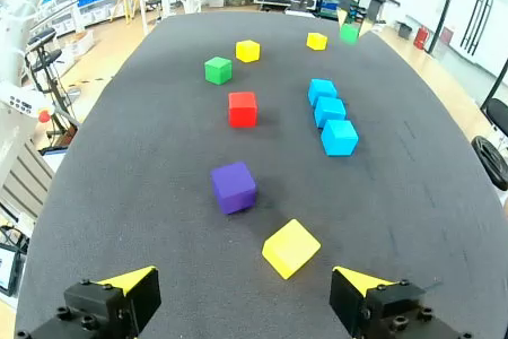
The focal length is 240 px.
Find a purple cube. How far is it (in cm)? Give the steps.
Pixel: (233, 188)
Edges: (227, 165), (242, 210)
Size in pixels = √((242 − 227)² + (210 − 165)²) = 47 px
Physical size ≈ 4.1 cm
Depth = focal length × physical size ÷ size in pixels = 240 × 4.1 ÷ 47 = 20.9 cm
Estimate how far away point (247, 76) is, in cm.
34.4
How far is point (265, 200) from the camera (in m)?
0.221
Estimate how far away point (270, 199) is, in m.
0.222
